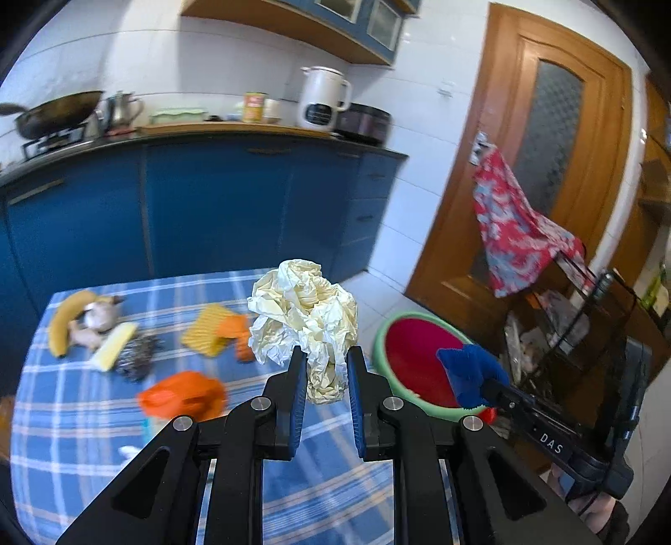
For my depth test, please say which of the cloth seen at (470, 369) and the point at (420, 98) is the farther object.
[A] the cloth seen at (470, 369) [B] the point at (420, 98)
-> [B]
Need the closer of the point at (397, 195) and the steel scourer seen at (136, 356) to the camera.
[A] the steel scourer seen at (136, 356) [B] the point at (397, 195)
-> [A]
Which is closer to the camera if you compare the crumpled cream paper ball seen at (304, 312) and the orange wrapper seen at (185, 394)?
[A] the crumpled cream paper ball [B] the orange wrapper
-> [A]
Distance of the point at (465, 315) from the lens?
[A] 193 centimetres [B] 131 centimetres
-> [B]
